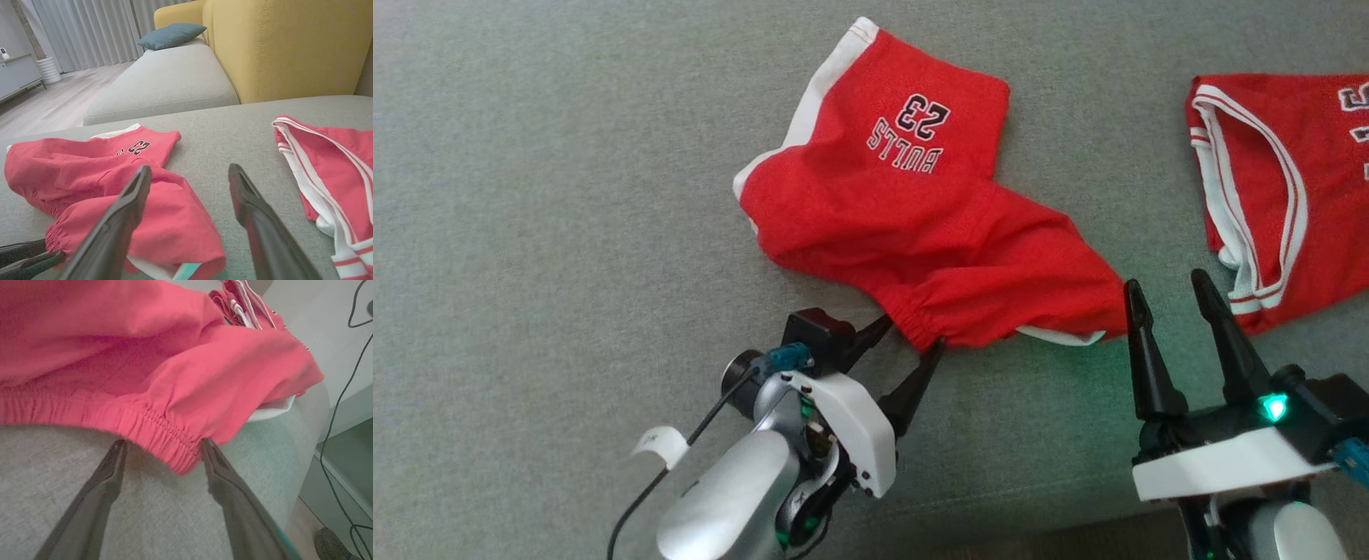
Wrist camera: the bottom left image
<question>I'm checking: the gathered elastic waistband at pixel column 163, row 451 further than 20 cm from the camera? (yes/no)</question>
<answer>No</answer>
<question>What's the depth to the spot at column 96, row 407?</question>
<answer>9.7 cm from the camera.</answer>
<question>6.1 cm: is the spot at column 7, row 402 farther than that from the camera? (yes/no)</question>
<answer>Yes</answer>
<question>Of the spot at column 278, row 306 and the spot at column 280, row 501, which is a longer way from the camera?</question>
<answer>I'd go with the spot at column 278, row 306.</answer>
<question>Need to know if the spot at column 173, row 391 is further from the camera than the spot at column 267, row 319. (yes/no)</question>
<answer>No</answer>
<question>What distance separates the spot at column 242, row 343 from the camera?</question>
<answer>Close to 12.8 cm.</answer>
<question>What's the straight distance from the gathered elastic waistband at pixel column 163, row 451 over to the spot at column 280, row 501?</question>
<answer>roughly 15.8 cm</answer>
